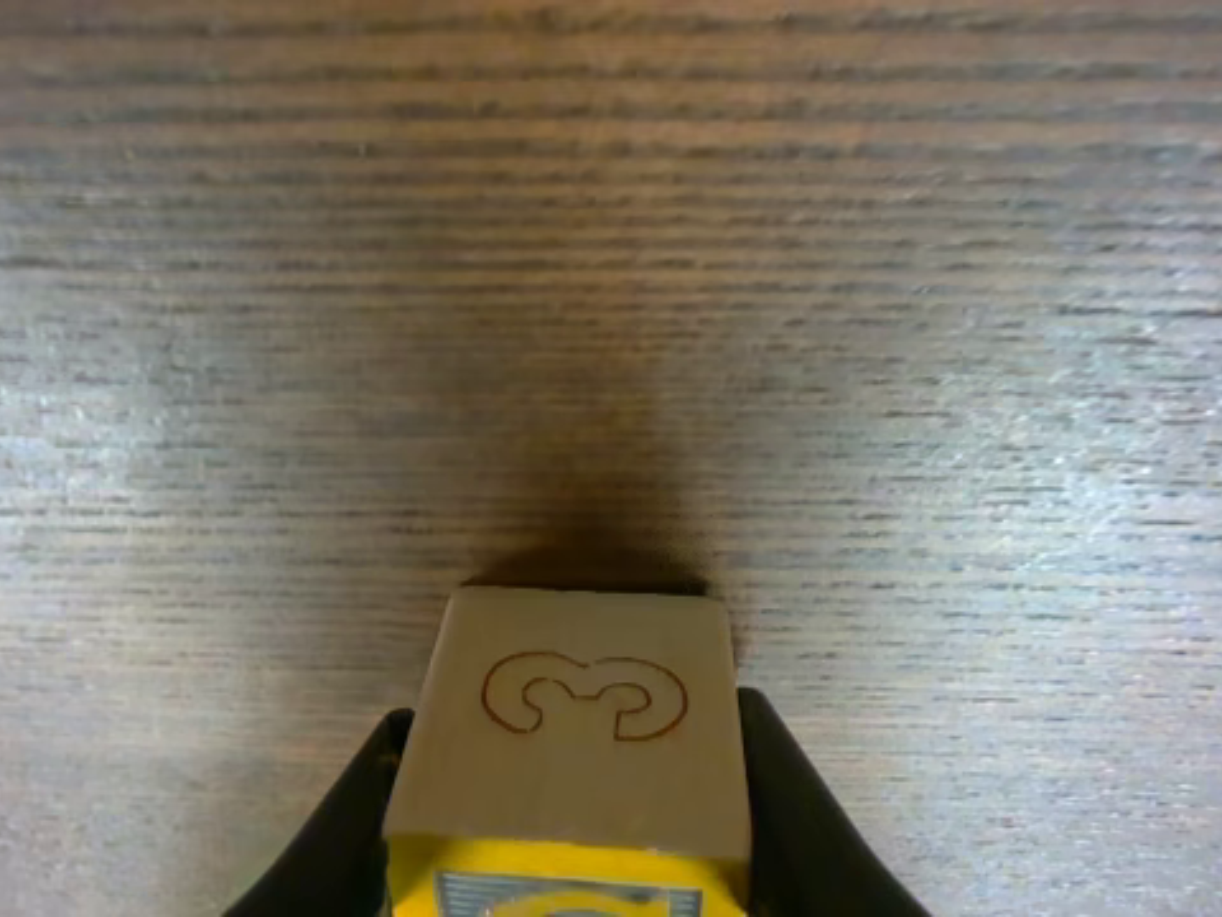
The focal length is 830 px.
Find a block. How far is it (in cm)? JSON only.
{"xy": [568, 798], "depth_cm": 6.9}
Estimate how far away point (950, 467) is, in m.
0.078
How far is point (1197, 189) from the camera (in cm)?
6.1
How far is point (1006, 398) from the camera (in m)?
0.073
